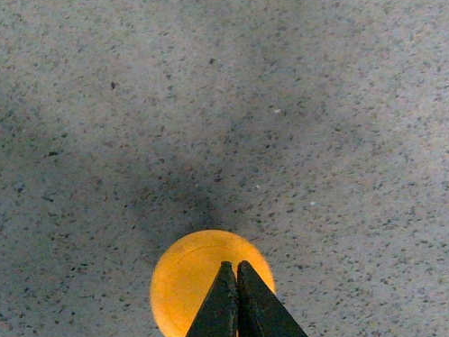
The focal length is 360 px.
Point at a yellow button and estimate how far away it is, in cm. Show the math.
Pixel: (187, 268)
Edges: (151, 309), (256, 248)
Apparent size = sqrt((256 - 151)**2 + (309 - 248)**2) = 121 px
True size ~ 3.6 cm
Distance from the camera = focal length * true size / apparent size = 360 * 3.6 / 121 = 10.7 cm
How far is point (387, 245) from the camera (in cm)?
17.9
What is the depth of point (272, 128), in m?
0.188
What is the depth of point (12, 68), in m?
0.187
